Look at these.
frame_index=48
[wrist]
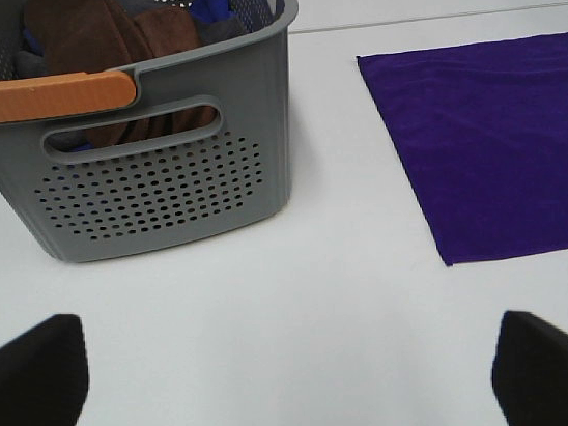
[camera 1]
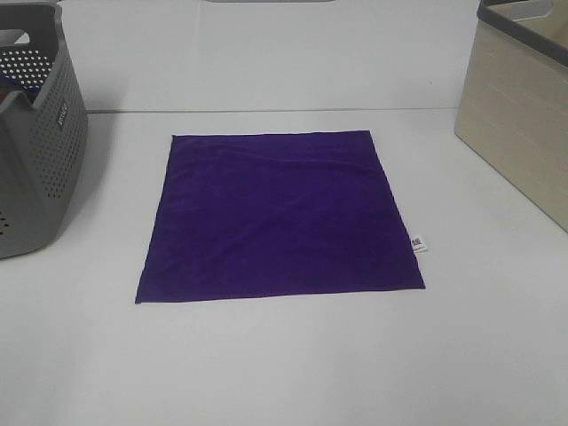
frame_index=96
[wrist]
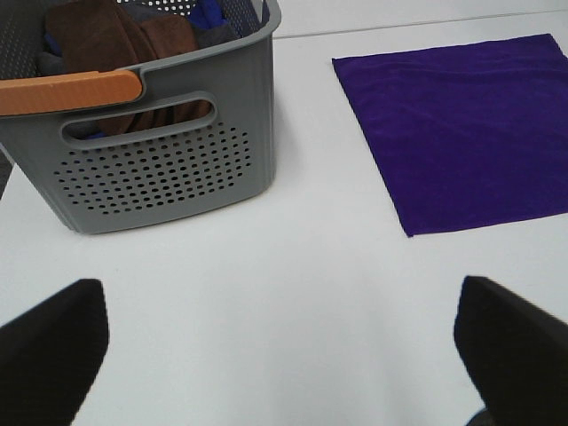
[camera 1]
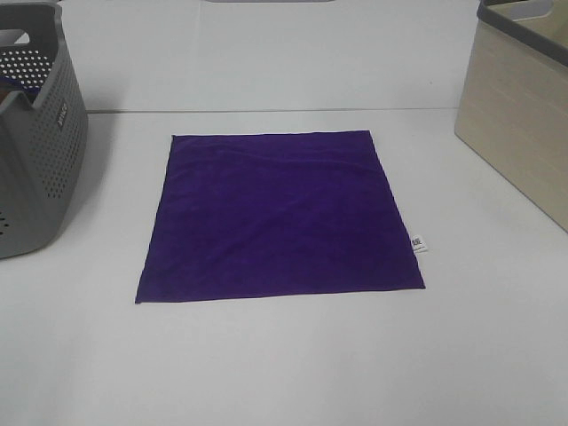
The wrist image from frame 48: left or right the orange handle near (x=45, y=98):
left
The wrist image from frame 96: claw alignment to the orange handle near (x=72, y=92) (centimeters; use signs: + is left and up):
(14.2, 3.0)
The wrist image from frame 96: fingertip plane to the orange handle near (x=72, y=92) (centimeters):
21.0
